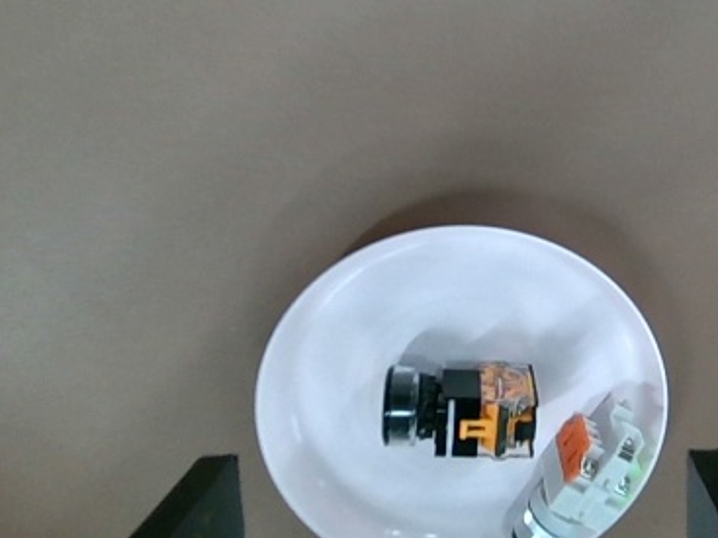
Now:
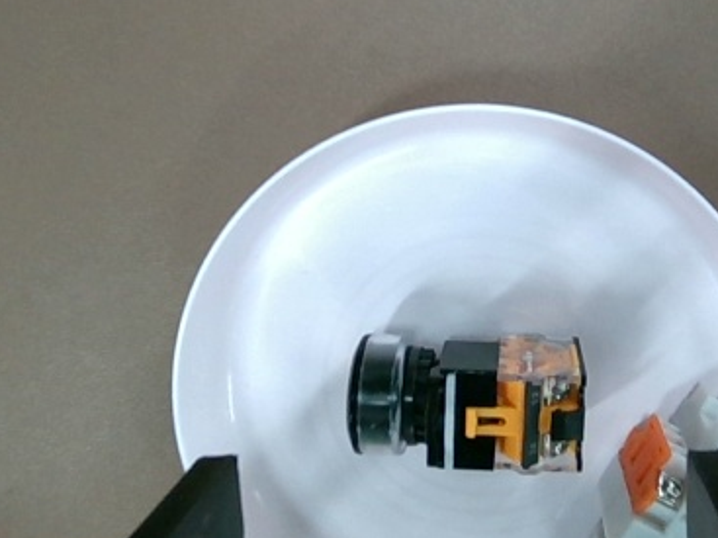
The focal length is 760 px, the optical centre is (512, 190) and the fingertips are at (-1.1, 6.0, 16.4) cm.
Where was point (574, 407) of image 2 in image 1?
[529, 419]
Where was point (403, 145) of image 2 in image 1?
[413, 244]
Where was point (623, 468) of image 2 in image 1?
[558, 448]
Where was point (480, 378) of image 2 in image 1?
[470, 402]
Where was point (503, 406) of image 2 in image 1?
[484, 419]
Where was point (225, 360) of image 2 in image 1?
[288, 379]
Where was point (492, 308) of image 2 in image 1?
[474, 344]
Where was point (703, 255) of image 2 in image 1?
[617, 314]
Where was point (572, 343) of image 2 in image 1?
[527, 370]
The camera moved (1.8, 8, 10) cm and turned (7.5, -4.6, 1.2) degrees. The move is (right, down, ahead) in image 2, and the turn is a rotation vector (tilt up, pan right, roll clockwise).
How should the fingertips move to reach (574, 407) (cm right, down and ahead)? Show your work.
In image 1: (529, 419)
Lens distortion: small
Without the rotation = (529, 419) rotated by (-7.5, 4.6, -1.2) degrees = (599, 533)
Parallax in y = 533 - 407 = 126 px
Pixels from centre = 533 - 190 = 343 px
Depth = (focal length · move down - pixels from centre · move ahead) / parallax = (760 · 8 - 343 · 10) / 126 = (6080 - 3430) / 126 = 2650 / 126 = 21.0 cm
Right of the camera = (x - centre x) · depth / focal length = (574 - 512) · 21.0 / 760 = 1.7 cm
Down from the camera = (y - centre y) · depth / focal length = (407 - 190) · 21.0 / 760 = 6.0 cm
Offset = (right, down, depth) - fingertips = (1.7, 6.0, 21.0) - (-1.1, 6.0, 16.4) = (2.8, 0.0, 4.6) cm
Between the fingers? no
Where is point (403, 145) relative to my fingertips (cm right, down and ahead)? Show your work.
In image 1: (413, 244)
Lens distortion: small
Without the rotation = (413, 244) rotated by (-7.5, 4.6, -1.2) degrees = (476, 346)
Parallax in y = 346 - 145 = 201 px
Pixels from centre = 346 - 190 = 156 px
Depth = (focal length · move down - pixels from centre · move ahead) / parallax = (760 · 8 - 156 · 10) / 201 = (6080 - 1560) / 201 = 4520 / 201 = 22.5 cm
Right of the camera = (x - centre x) · depth / focal length = (403 - 512) · 22.5 / 760 = -3.2 cm
Down from the camera = (y - centre y) · depth / focal length = (145 - 190) · 22.5 / 760 = -1.3 cm
Offset = (right, down, depth) - fingertips = (-3.2, -1.3, 22.5) - (-1.1, 6.0, 16.4) = (-2.1, -7.3, 6.1) cm
Between the fingers? no
